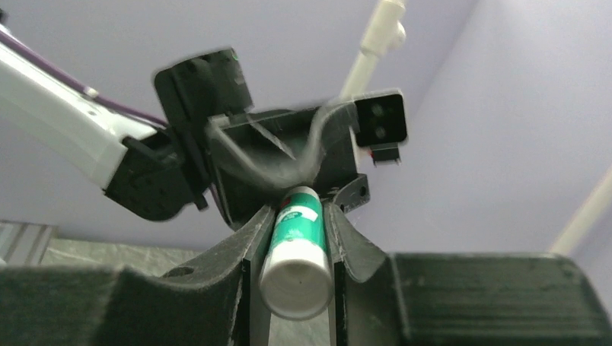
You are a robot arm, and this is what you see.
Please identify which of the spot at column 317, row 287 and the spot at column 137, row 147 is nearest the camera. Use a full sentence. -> Between the spot at column 317, row 287 and the spot at column 137, row 147, the one more in the foreground is the spot at column 317, row 287.
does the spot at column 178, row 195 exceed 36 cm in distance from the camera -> No
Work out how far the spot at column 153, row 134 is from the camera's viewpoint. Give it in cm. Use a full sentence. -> Relative to the camera, the spot at column 153, row 134 sits at a depth of 29.5 cm.
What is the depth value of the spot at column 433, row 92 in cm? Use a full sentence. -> The spot at column 433, row 92 sits 85.1 cm from the camera.
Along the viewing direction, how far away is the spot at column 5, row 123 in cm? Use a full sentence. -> The camera is separated from the spot at column 5, row 123 by 56.6 cm.
